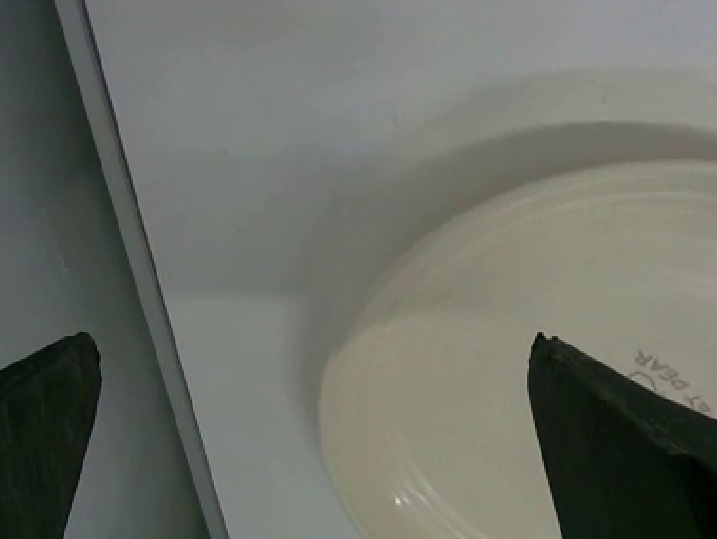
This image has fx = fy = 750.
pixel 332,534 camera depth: 31.1 cm
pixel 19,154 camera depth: 28.2 cm
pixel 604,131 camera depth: 19.9 cm
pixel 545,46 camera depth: 19.1 cm
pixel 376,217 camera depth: 22.8 cm
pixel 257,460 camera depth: 29.8 cm
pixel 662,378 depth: 23.2 cm
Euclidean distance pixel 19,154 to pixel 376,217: 14.9 cm
